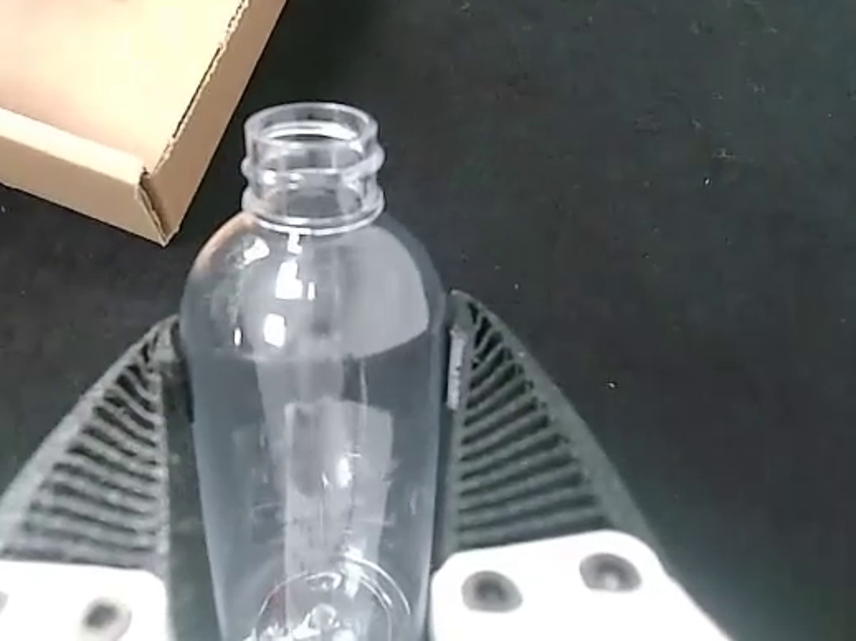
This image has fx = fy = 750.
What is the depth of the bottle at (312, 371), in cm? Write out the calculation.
Real span ≈ 4.6 cm
Endpoints: (190, 371), (442, 371)
Apparent span = 442 − 190 = 252 px
Depth = focal length × real span ÷ apparent span = 750 × 4.6 ÷ 252 = 13.7 cm
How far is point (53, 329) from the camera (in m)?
0.21
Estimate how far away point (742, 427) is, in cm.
22.0
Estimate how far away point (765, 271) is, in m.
0.23
